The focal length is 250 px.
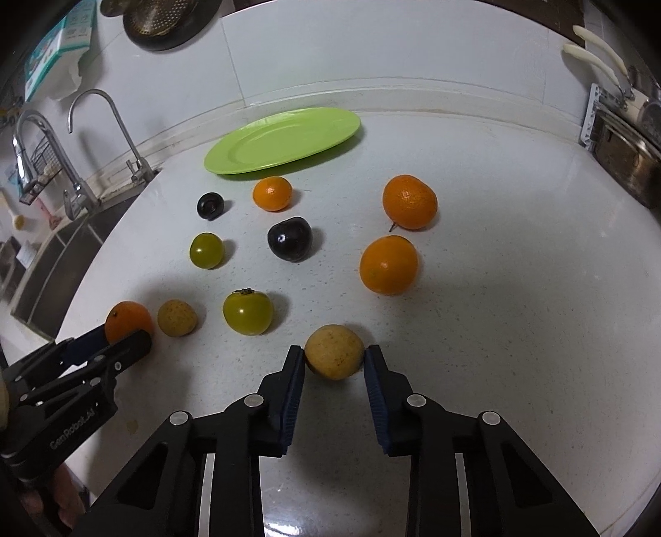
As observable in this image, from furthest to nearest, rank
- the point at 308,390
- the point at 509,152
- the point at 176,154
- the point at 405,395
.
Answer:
the point at 176,154
the point at 509,152
the point at 308,390
the point at 405,395

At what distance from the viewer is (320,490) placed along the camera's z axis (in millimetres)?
92

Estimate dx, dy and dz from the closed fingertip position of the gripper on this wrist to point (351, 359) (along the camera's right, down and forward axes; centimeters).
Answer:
(0.7, -0.2, -1.7)

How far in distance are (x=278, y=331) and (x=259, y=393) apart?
0.213 feet

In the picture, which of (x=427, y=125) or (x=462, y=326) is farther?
(x=427, y=125)

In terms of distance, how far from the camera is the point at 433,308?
0.14 metres

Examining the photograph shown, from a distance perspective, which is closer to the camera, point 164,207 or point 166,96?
point 164,207

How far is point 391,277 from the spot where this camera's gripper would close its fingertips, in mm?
50

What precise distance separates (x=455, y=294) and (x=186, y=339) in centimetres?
18.0

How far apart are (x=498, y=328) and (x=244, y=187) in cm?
27.2

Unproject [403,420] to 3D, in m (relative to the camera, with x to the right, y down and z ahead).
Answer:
(0.022, 0.044, 0.071)

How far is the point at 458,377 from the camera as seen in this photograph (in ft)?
0.38

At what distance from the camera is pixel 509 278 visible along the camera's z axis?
0.478ft

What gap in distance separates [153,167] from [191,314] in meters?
0.50

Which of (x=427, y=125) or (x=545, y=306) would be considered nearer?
(x=545, y=306)

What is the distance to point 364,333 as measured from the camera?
0.14 m

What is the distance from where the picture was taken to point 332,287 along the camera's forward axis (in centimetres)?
16.1

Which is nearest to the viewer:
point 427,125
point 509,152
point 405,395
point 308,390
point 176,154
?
point 405,395

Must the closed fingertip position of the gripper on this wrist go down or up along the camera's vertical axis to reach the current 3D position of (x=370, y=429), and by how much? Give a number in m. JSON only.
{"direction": "down", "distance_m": 0.034}

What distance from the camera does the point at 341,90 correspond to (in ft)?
1.12

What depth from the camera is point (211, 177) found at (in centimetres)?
29.3

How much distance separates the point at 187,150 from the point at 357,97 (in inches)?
14.00

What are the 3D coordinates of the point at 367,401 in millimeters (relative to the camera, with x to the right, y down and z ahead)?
(17, 58, 118)

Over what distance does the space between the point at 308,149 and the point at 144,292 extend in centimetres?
23.0

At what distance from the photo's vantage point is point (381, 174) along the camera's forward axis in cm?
23.4

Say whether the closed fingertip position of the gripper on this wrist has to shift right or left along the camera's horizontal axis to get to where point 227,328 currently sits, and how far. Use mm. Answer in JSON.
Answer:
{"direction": "left", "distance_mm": 70}

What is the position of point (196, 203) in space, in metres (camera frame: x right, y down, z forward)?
(-0.163, -0.096, 0.259)
